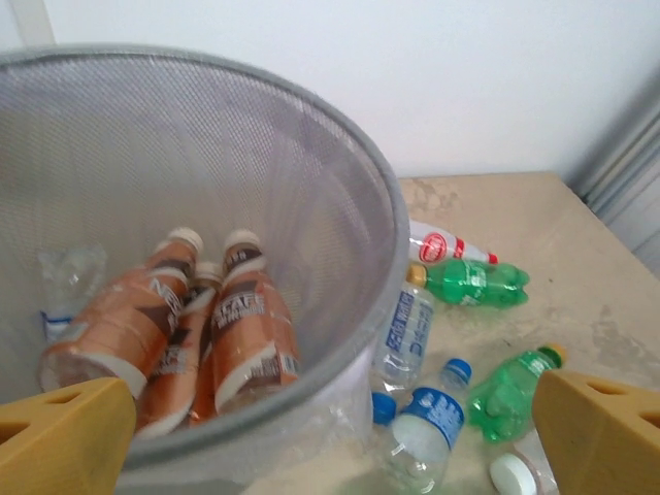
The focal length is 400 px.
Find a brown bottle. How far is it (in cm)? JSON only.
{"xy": [120, 334], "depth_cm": 23.1}
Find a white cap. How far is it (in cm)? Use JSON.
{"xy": [512, 476], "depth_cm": 37.4}
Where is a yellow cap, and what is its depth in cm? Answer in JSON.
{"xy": [416, 275], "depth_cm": 51.2}
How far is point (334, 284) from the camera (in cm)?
28.0
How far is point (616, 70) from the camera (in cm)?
67.6
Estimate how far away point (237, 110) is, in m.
0.297
